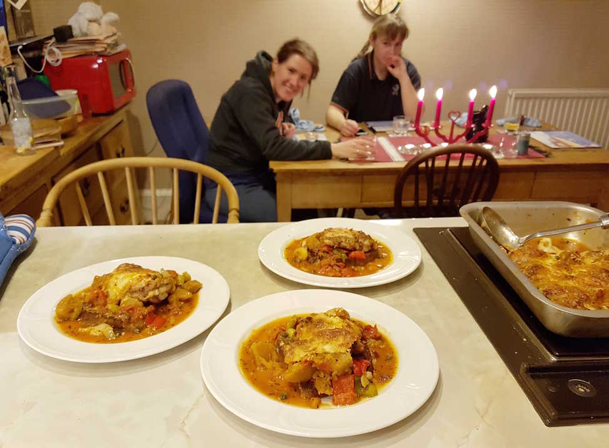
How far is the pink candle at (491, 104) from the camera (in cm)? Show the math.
Edge pixels: (494, 85), (486, 127)
Physical span ~ 21.8 cm
Span in the image = sqrt((494 - 486)**2 + (127 - 85)**2) = 43 px
Focal length ~ 470 px
Distance from the camera = focal length * physical span / span in the image = 470 * 21.8 / 43 = 238.3 cm
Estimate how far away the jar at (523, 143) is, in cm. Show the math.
Edge pixels: (523, 131), (520, 156)
Physical span ~ 12.5 cm
Span in the image = sqrt((523 - 520)**2 + (156 - 131)**2) = 25 px
Distance from the camera = focal length * physical span / span in the image = 470 * 12.5 / 25 = 235.0 cm
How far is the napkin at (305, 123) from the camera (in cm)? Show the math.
Edge pixels: (290, 109), (323, 131)
Physical span ~ 24.3 cm
Span in the image = sqrt((323 - 290)**2 + (131 - 109)**2) = 40 px
Distance from the camera = focal length * physical span / span in the image = 470 * 24.3 / 40 = 285.5 cm
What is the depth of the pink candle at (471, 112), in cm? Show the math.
Edge pixels: (474, 88), (467, 131)
Physical span ~ 23.3 cm
Span in the image = sqrt((474 - 467)**2 + (131 - 88)**2) = 44 px
Distance from the camera = focal length * physical span / span in the image = 470 * 23.3 / 44 = 248.9 cm
